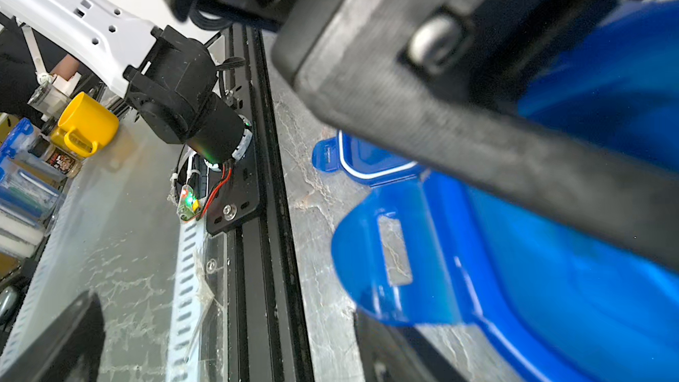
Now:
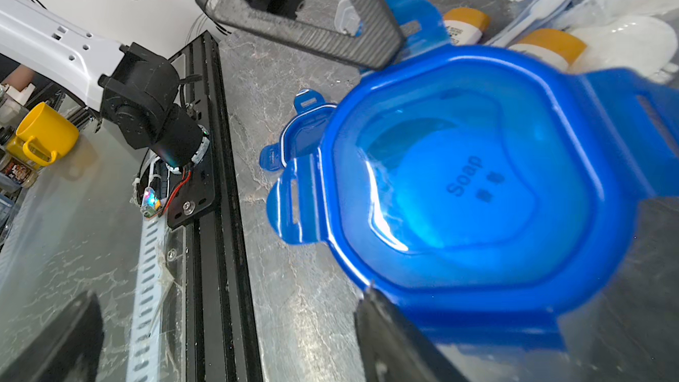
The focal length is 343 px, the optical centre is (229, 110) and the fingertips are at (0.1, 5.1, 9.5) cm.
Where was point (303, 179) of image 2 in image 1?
[412, 225]
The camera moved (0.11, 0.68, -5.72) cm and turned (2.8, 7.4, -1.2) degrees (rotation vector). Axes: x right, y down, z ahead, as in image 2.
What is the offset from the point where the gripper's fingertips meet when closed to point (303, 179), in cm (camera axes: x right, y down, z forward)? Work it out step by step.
In image 1: (412, 225)
Lens distortion: small
Corrected for the turn = (412, 225) rotated by (-2.8, -7.4, 1.2) degrees = (359, 240)
Parallax in y = 240 - 179 = 61 px
Pixels from centre = 240 - 110 = 130 px
Depth = (focal length * move down - pixels from centre * move ahead) / parallax = (343 * 0.68 - 130 * (-5.72)) / 61 = (233.24 - (-743.6)) / 61 = 976.84 / 61 = 16.0 cm
Right of the camera ≈ 3.5 cm
Down from the camera ≈ 3.0 cm
Offset = (right, down, depth) - fingertips = (3.5, 3.0, 16.0) - (0.1, 5.1, 9.5) = (3.4, -2.1, 6.5) cm
Would the fingertips close on that exact spot? no
